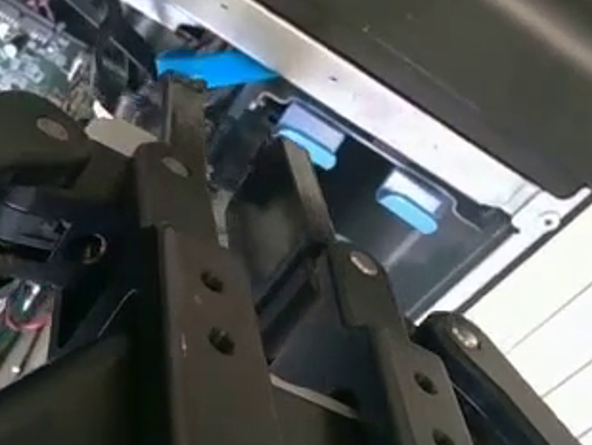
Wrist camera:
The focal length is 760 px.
Where along the depth axis is the point at [301, 27], counting from the camera? Give it in meters. Digits only. 0.159
checking depth order, the point at [248, 422] or the point at [87, 313] nearer the camera? point at [248, 422]
Work out how far the point at [190, 323] is from the point at [301, 27]. Give it in meters. Digits only. 0.092
How far from the camera would you say the point at [479, 288] is? Give it in meters. Digits only. 0.198
distance from camera to the point at [305, 319]? Give it in meters. Digits only. 0.124
Let me know the depth of the point at [202, 378]. Give it in meters. Digits only. 0.078
I'd like the distance from the camera to the point at [190, 323]. Give it in meters. Digits only. 0.085
